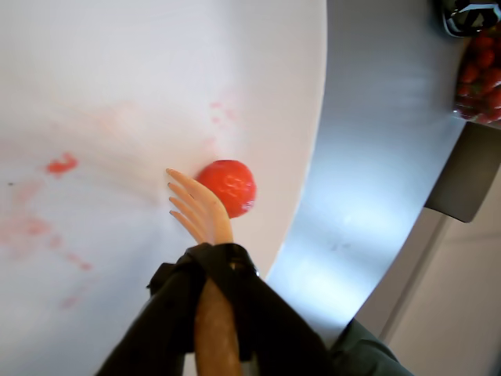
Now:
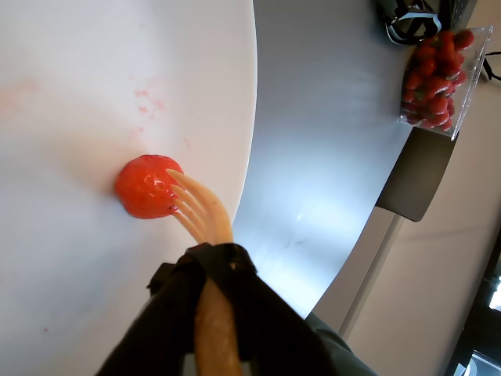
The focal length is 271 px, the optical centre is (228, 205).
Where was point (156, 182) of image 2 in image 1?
moved
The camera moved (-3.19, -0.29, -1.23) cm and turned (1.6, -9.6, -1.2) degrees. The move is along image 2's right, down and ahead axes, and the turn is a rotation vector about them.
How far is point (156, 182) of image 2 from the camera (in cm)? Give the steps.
In image 1: it moved, so can't triangulate
Estimated depth ≈ 15.3 cm
